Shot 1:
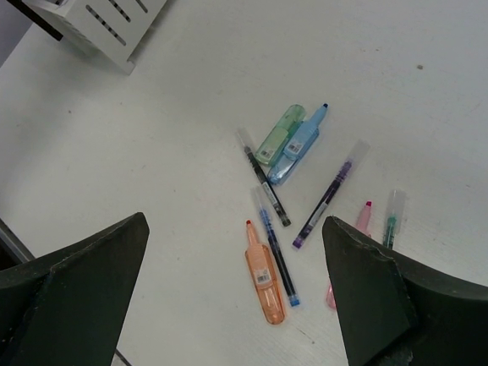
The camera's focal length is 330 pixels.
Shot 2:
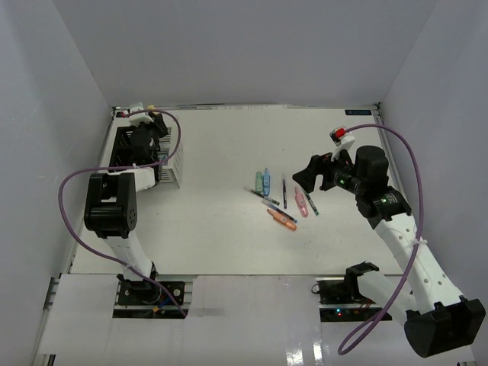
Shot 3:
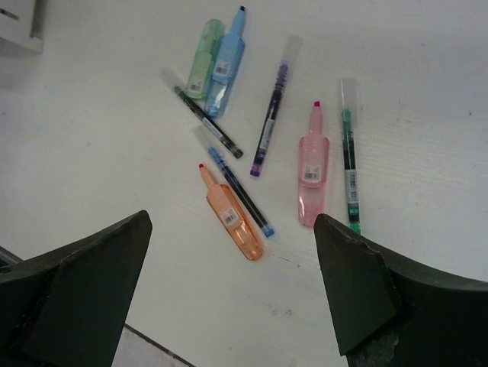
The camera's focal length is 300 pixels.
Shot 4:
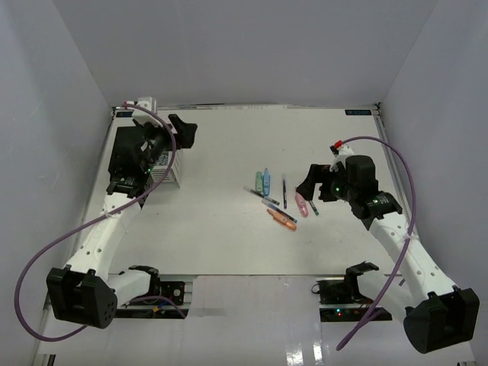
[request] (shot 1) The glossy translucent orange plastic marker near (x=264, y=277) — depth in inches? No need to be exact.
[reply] 14 in
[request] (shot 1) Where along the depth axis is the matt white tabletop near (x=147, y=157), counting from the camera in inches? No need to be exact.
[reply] 19 in
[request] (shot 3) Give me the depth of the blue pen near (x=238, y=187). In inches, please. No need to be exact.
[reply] 12 in
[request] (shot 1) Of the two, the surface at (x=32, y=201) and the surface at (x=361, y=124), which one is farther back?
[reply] the surface at (x=32, y=201)
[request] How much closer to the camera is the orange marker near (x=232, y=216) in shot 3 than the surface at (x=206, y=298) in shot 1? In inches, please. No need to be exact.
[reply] 3 in
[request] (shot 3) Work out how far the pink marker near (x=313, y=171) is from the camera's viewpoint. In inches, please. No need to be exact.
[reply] 11 in
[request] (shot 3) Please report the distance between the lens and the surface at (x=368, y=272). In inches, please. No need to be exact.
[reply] 3 in
